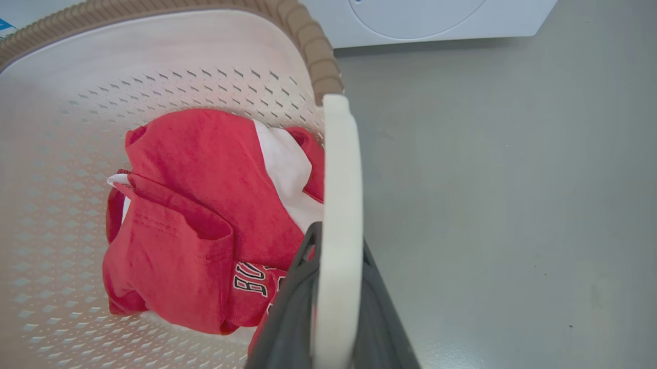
What's the camera depth reading for the spot at (x=166, y=140)?
178 mm

Distance of the spot at (x=239, y=301) from camera < 70 mm? (Y/N)
N

Looking at this photo, what's the depth of the spot at (x=177, y=237)?
161 mm

How far does the spot at (x=166, y=181) lie from the point of view of this shot?
178 mm

For this image, determine the depth of the spot at (x=160, y=225).
166 mm

